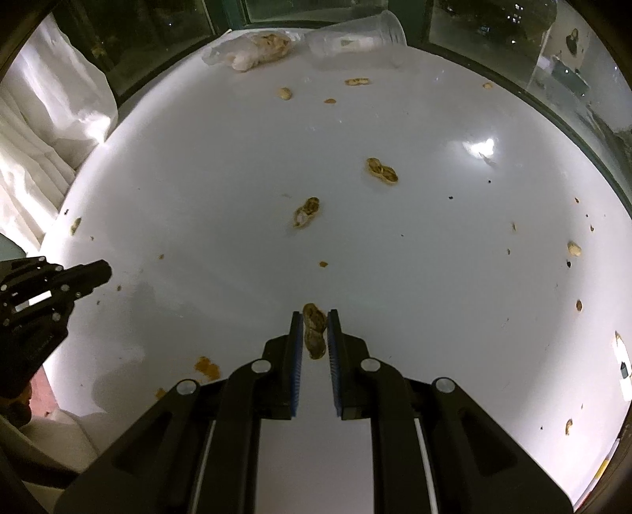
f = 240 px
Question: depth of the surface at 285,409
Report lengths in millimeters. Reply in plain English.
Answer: From where the picture was taken, the surface at 285,409 is about 66 mm away.

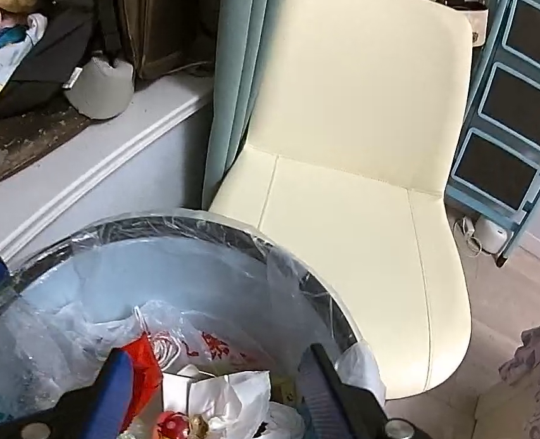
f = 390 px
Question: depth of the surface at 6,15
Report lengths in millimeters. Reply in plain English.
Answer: From where the picture was taken, the surface at 6,15 is about 485 mm away.

